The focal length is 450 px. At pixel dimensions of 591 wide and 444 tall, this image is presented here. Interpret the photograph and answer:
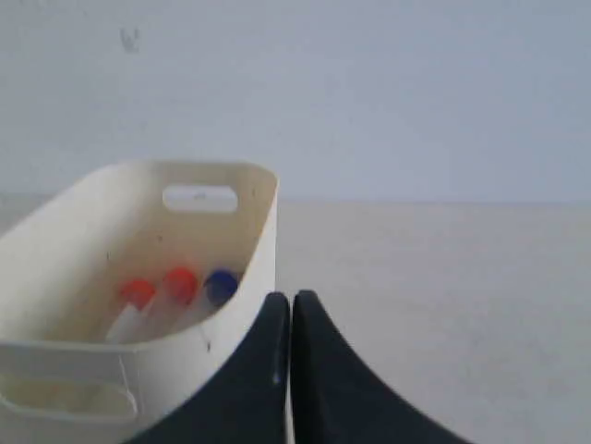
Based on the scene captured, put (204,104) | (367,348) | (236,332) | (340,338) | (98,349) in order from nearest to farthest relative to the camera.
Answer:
(340,338), (98,349), (236,332), (367,348), (204,104)

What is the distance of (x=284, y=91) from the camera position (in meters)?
0.621

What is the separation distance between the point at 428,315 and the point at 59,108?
567 mm

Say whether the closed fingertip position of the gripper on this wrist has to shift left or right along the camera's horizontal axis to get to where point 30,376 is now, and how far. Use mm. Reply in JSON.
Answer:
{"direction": "left", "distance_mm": 135}

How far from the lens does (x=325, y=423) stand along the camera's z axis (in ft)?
0.207

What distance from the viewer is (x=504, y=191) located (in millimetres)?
662

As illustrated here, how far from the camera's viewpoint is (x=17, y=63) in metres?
0.628

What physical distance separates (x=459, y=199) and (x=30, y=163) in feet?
2.130

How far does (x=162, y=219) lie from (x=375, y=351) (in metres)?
0.245

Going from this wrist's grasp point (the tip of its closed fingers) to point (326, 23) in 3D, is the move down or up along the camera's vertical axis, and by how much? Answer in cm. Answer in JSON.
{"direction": "up", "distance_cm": 25.6}

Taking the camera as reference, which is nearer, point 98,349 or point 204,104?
point 98,349

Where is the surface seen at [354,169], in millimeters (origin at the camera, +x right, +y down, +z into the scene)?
(89, -48, 671)

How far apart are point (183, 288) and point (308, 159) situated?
281mm

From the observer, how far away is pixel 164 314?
450 mm

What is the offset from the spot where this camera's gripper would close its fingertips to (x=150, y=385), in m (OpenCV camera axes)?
(-0.074, 0.063, 0.117)

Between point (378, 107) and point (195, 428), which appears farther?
point (378, 107)

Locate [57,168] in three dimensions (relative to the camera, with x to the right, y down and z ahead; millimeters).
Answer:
(-362, -51, 704)

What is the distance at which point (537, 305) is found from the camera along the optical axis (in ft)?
1.497

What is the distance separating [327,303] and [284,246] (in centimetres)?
12.2

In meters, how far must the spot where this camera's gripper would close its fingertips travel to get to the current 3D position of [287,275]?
0.394

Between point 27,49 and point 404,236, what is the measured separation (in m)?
0.559

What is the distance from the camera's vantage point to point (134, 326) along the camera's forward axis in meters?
0.436

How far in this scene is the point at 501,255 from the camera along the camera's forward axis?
53.8cm

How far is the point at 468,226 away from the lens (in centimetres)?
60.4

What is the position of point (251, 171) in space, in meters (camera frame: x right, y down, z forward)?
(-0.040, -0.029, 0.437)

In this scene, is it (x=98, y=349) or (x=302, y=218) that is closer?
(x=98, y=349)

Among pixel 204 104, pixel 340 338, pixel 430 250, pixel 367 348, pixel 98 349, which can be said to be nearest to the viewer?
pixel 340 338
